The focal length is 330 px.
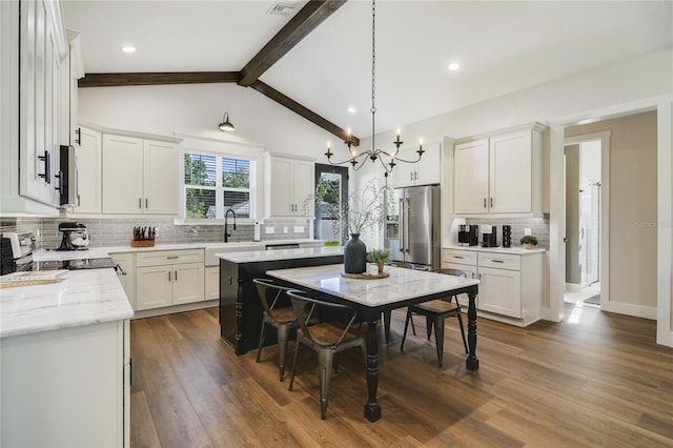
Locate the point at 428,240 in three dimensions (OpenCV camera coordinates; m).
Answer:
(1.31, 0.23, 4.67)

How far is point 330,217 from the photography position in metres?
6.27

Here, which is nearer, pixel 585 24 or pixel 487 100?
pixel 585 24

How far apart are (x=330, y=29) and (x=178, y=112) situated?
247 cm

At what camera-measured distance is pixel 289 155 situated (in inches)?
220

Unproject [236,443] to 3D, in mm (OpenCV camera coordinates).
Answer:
(-566, 1236, 1846)

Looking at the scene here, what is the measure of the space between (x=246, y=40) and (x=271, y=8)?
0.74 m

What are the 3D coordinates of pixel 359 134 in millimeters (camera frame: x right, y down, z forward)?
(454, -1806, 6578)

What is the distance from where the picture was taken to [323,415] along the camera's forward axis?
206 cm

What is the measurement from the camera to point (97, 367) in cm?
118

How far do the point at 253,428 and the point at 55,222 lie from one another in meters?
3.69

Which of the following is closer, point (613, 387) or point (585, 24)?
point (613, 387)

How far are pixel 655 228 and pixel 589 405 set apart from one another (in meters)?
3.27

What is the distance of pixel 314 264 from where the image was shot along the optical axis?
3500mm

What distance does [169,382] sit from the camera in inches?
99.6

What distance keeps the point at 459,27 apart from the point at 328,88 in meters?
2.29

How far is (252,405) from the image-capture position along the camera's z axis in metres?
2.22

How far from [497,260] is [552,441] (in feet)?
7.92

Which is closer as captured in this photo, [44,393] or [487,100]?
[44,393]

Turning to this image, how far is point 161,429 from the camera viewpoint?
196 centimetres

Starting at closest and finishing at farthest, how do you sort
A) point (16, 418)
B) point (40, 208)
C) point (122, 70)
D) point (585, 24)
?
1. point (16, 418)
2. point (40, 208)
3. point (585, 24)
4. point (122, 70)

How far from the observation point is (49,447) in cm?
110

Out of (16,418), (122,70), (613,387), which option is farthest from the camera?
(122,70)
